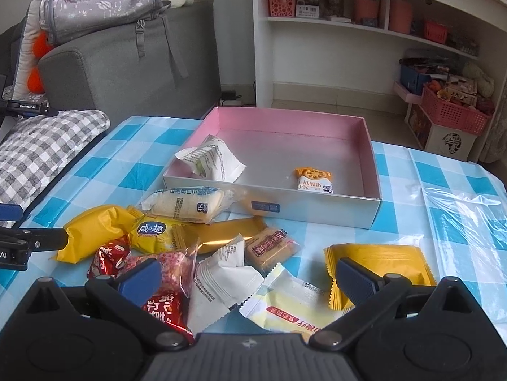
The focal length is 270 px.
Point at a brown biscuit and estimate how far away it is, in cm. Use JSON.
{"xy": [270, 248], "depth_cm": 25.3}
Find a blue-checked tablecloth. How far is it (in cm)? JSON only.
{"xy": [442, 227], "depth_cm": 27.5}
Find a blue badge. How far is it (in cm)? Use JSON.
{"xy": [151, 234], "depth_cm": 26.9}
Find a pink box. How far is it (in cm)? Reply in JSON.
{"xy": [365, 140], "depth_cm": 35.4}
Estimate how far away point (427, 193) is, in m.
0.319
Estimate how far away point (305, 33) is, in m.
1.043
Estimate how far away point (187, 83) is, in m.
0.872
